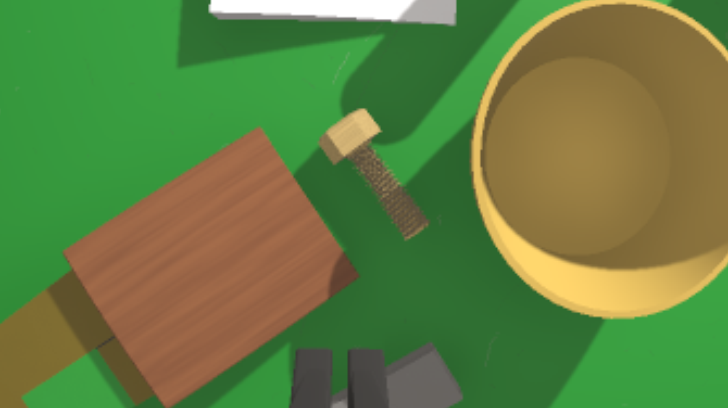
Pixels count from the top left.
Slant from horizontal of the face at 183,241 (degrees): 22
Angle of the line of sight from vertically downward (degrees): 6
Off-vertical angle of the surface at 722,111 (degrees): 8
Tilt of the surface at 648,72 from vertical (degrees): 15
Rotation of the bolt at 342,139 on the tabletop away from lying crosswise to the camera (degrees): 54
